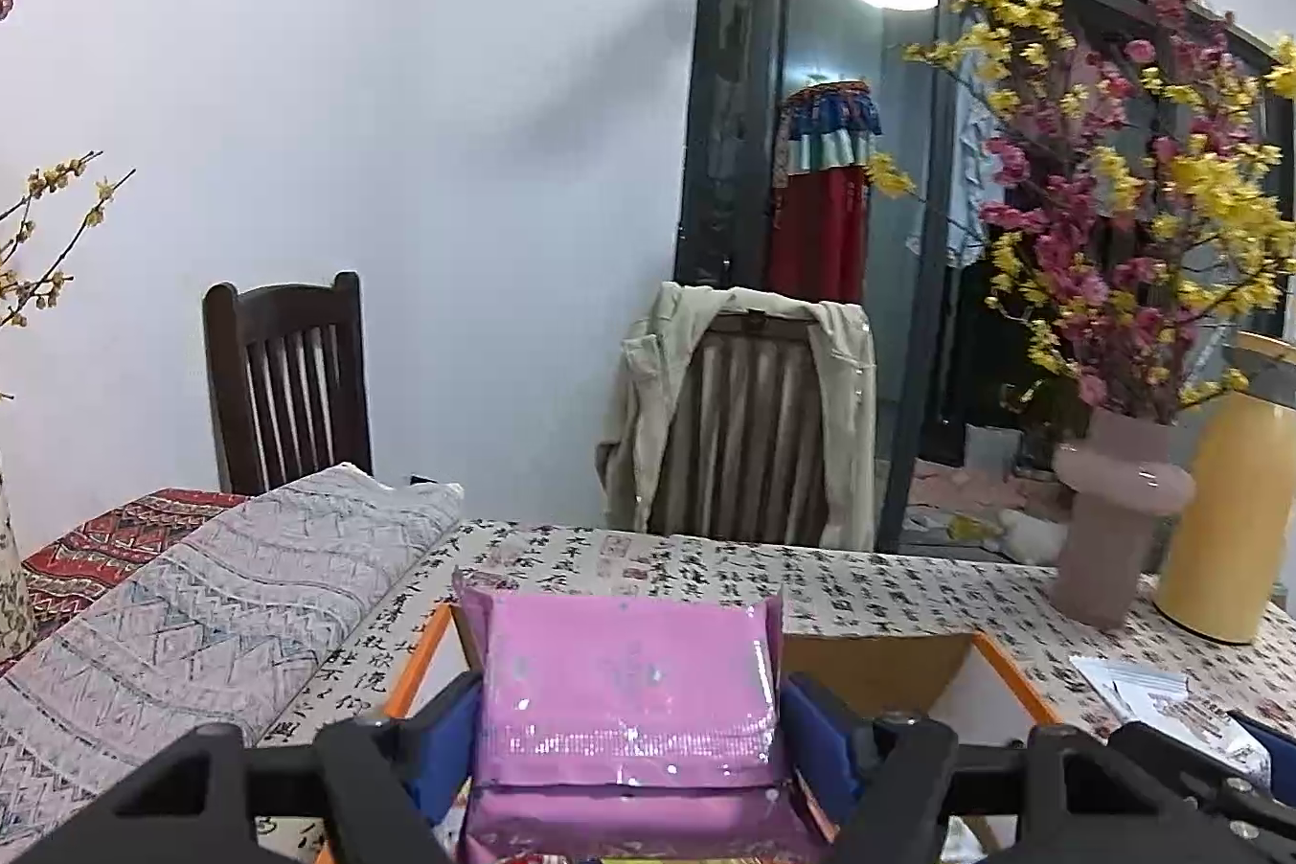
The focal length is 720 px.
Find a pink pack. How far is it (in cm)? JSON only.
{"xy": [626, 733], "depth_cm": 12.9}
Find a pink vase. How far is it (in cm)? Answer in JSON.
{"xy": [1126, 486], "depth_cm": 52.6}
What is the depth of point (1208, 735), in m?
0.40
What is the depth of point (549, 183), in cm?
171.4
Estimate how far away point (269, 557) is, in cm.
52.2
